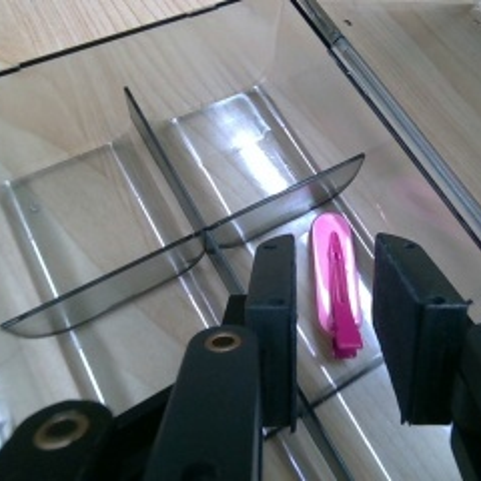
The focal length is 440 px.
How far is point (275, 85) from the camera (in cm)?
18.4
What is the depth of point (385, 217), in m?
0.167
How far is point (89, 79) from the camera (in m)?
0.137
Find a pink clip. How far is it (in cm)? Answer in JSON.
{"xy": [329, 231], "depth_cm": 15.6}
